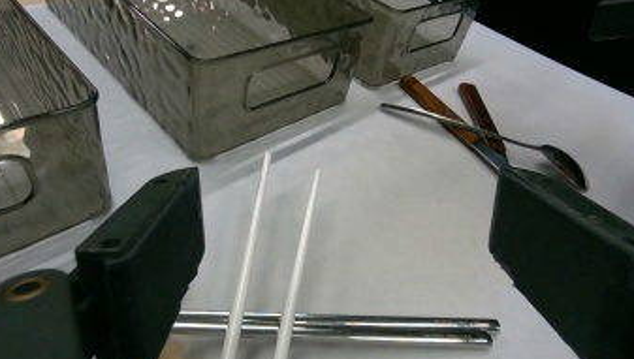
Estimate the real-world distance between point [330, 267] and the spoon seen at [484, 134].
My estimate is 7.4 inches.
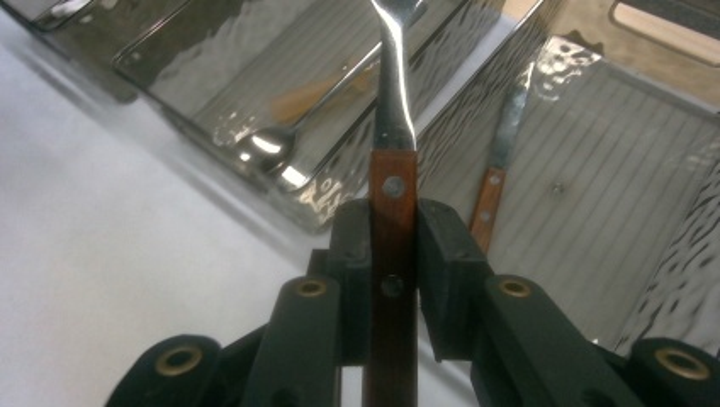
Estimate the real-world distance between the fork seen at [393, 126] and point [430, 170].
My estimate is 6.6 inches.
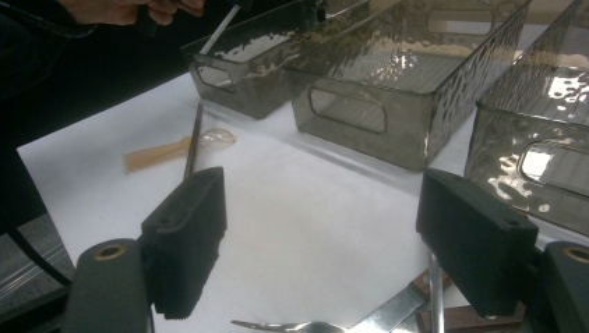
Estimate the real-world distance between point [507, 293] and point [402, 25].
My estimate is 18.0 inches.
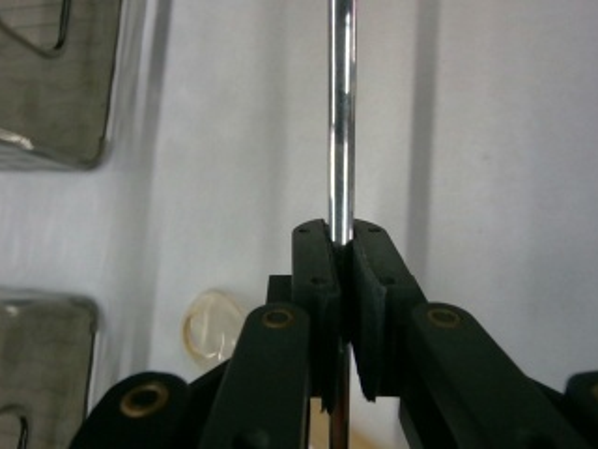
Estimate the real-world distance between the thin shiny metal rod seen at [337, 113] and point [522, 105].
My estimate is 3.4 inches.
